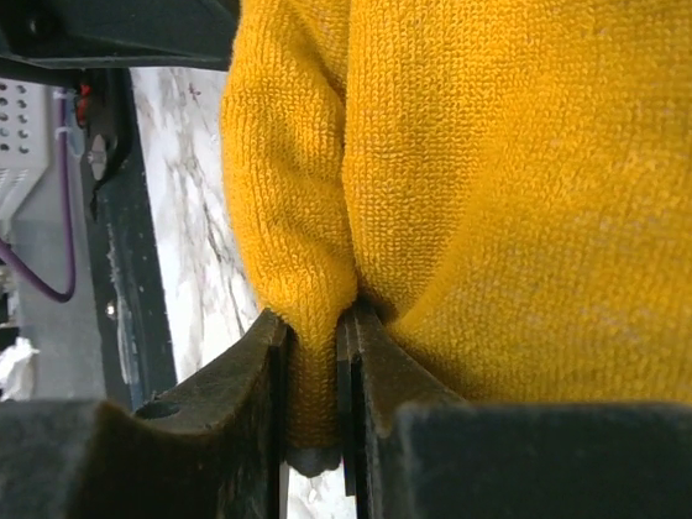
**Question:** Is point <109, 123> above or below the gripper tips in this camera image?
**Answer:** Point <109, 123> appears above the gripper tips in the camera image.

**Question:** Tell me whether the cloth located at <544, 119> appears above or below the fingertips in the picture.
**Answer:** In the picture, the cloth located at <544, 119> is above the fingertips.

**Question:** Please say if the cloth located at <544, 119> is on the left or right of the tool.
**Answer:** That's right.

